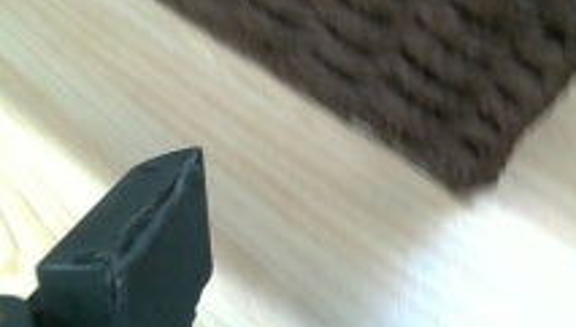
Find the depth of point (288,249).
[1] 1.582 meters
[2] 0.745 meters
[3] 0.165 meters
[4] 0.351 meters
[3] 0.165 meters
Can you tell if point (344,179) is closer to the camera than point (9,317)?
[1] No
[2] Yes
[1] No
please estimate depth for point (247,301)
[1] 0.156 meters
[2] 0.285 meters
[1] 0.156 meters
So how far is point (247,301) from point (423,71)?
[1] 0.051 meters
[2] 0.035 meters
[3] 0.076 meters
[3] 0.076 meters
